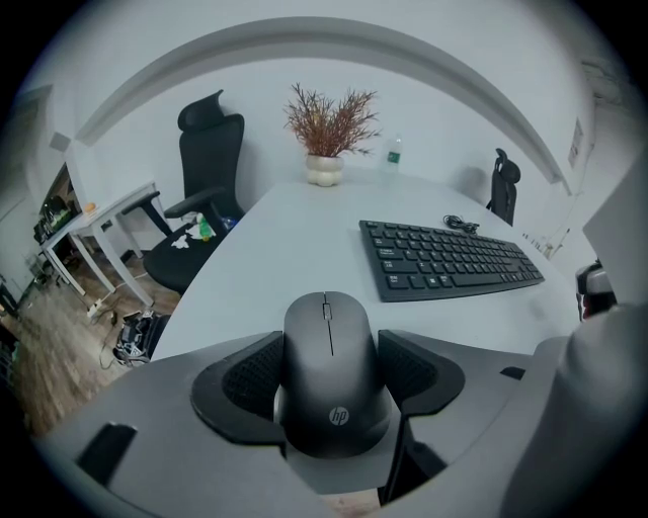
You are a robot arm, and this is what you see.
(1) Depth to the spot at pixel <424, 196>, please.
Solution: The depth is 0.454 m.
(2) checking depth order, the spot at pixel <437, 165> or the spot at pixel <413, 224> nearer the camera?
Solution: The nearer one is the spot at pixel <413, 224>.
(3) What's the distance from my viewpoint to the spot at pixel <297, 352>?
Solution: Roughly 0.080 m from the viewpoint.
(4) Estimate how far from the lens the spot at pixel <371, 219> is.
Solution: Looks like 0.265 m.
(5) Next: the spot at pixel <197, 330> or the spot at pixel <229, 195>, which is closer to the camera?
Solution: The spot at pixel <197, 330>, I think.
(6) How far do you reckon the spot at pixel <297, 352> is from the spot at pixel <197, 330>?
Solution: Roughly 0.091 m in a straight line.
